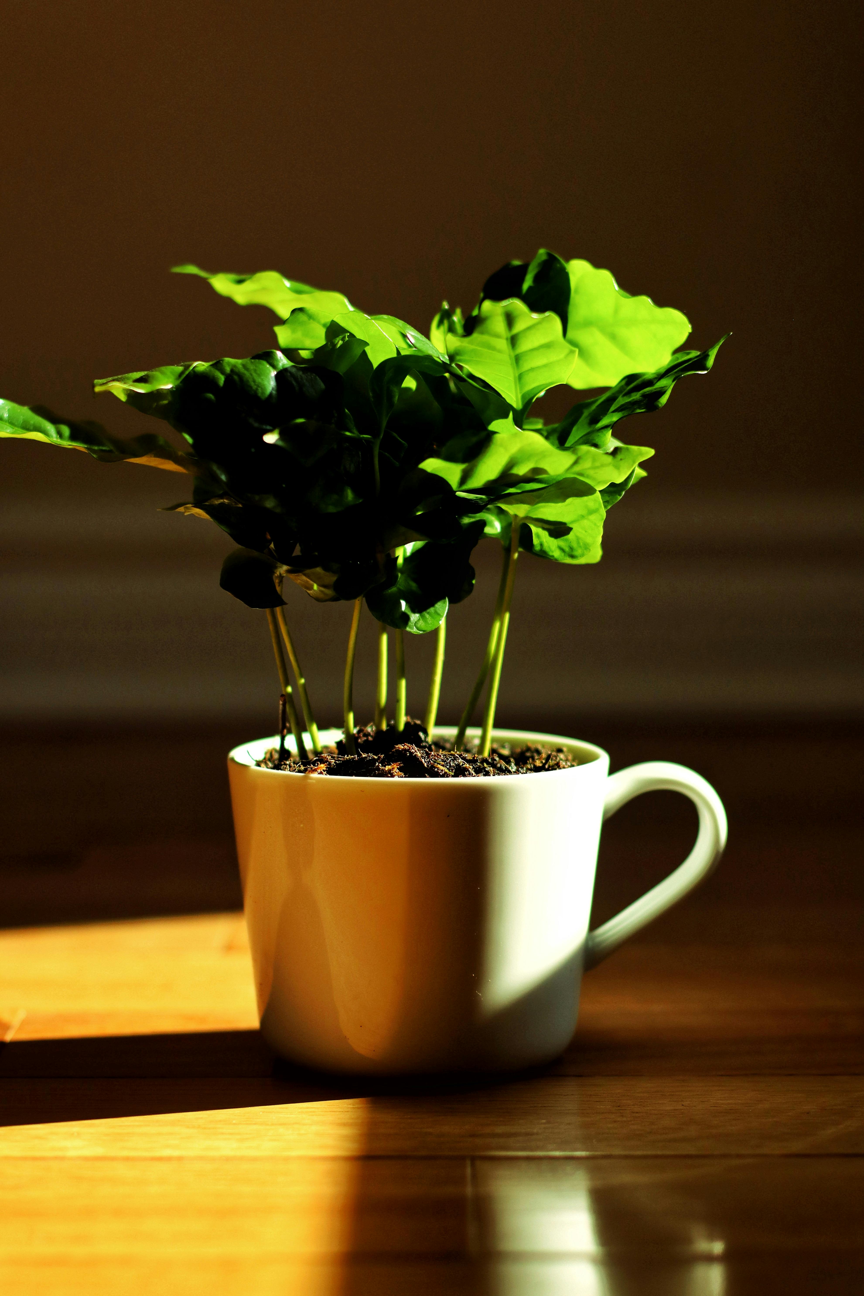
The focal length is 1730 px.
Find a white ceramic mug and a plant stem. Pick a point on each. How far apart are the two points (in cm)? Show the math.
White ceramic mug: pixel (438, 904), depth ≈ 36.1 cm
Plant stem: pixel (500, 636), depth ≈ 40.3 cm
Offset across the image ≈ 5.8 cm
Depth offset = 40.3 - 36.1 = 4.2 cm
Total distance = sqrt(offset across the image^2 + depth offset^2) = sqrt(5.8^2 + 4.2^2) = 7.2 cm
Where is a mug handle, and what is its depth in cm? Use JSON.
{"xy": [683, 872], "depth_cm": 40.2}
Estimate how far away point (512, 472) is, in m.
0.360
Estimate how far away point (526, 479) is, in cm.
35.4
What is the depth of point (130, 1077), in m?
0.385
